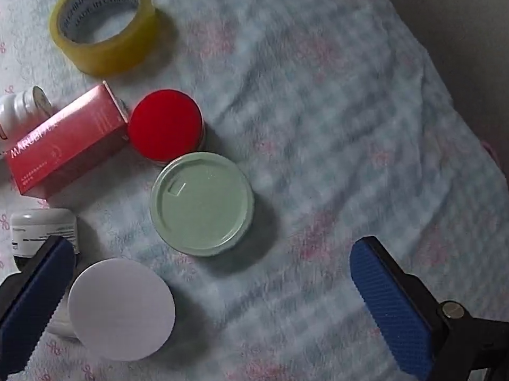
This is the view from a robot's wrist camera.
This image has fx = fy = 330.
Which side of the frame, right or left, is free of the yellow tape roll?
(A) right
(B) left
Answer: A
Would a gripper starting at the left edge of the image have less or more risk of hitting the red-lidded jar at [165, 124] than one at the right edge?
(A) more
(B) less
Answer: A
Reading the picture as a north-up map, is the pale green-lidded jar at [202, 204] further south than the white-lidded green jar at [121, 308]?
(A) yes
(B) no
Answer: B
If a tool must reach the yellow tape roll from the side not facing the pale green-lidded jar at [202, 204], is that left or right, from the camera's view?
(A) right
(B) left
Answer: B
